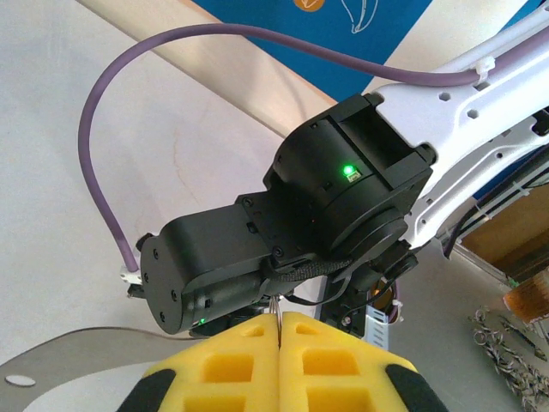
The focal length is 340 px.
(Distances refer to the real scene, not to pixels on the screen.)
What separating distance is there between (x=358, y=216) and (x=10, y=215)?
36.9 centimetres

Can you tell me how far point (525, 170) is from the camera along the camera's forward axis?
0.668m

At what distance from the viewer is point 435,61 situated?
0.626m

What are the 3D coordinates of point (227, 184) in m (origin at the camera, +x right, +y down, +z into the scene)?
(-0.078, -0.035, 0.558)

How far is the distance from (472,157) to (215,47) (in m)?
0.564

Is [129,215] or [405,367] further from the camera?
[129,215]

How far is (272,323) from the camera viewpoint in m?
0.083

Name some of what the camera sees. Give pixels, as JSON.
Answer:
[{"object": "purple cable", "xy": [84, 144]}]

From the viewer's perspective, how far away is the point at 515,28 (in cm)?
22.0

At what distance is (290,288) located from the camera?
0.235 m

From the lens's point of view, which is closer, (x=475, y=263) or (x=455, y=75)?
(x=455, y=75)

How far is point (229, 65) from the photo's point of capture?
725 mm

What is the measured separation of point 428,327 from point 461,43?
506 mm

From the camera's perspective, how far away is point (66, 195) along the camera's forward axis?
1.309ft

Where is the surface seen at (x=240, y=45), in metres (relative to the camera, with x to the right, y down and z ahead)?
(-0.071, -0.332, 0.696)

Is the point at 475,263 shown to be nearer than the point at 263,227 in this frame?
No

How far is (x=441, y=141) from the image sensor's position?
18.7 cm

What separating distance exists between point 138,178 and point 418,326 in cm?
50.1
